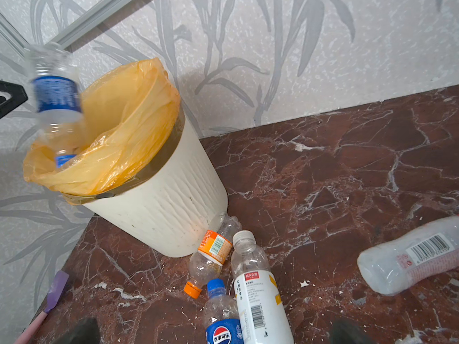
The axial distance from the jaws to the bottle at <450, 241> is 165 mm.
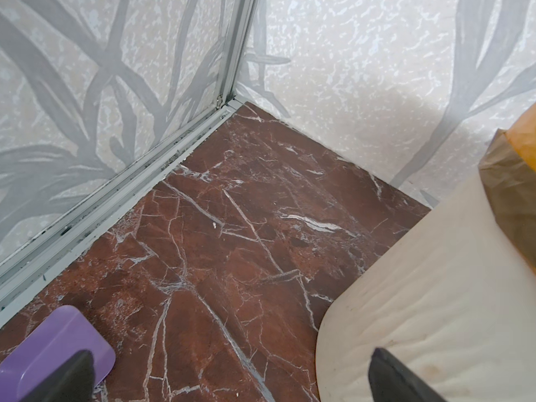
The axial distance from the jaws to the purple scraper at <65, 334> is 102 mm.
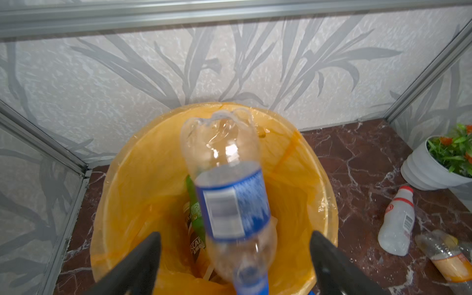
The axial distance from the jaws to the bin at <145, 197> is 132 mm.
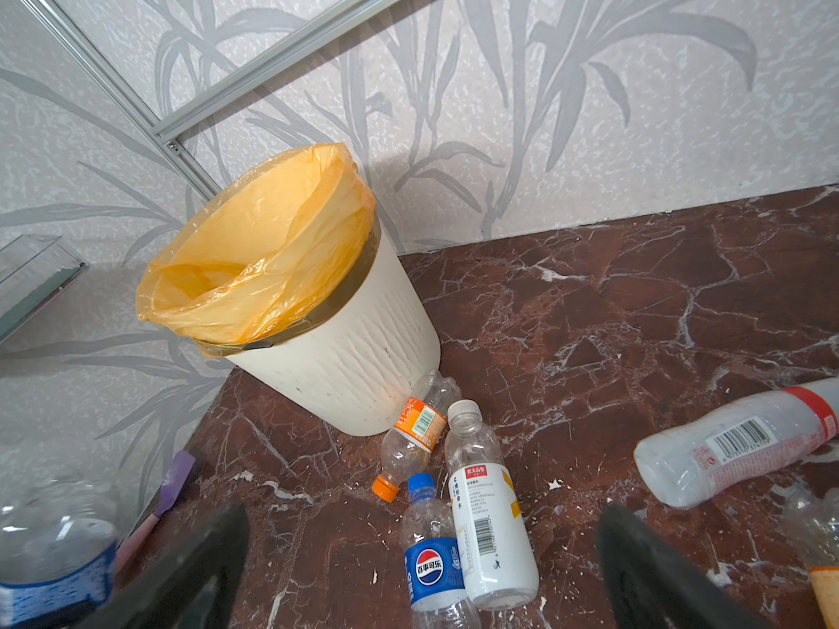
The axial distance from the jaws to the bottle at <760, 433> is 154 mm.
